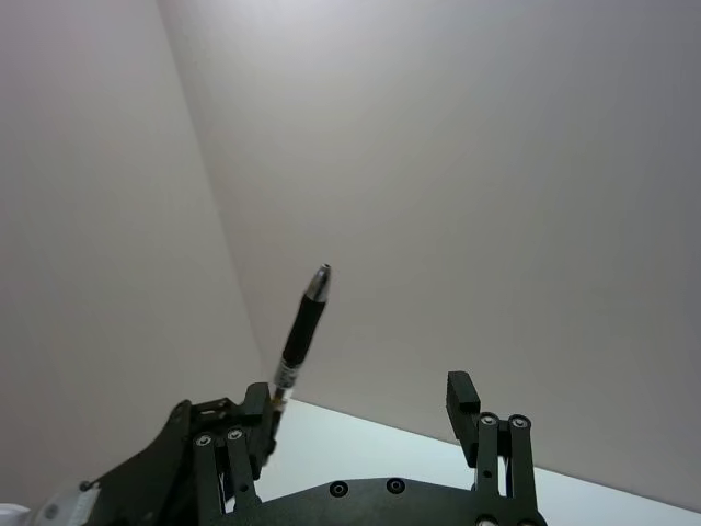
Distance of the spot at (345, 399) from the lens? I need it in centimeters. About 83.0 cm
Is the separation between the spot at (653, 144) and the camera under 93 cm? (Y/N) Y
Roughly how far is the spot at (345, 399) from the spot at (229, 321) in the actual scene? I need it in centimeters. About 27.2 cm
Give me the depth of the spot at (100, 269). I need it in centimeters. About 65.0 cm
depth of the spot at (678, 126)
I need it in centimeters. About 36.9 cm
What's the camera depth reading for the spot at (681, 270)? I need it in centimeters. About 39.6 cm
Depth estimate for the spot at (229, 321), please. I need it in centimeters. About 84.6 cm
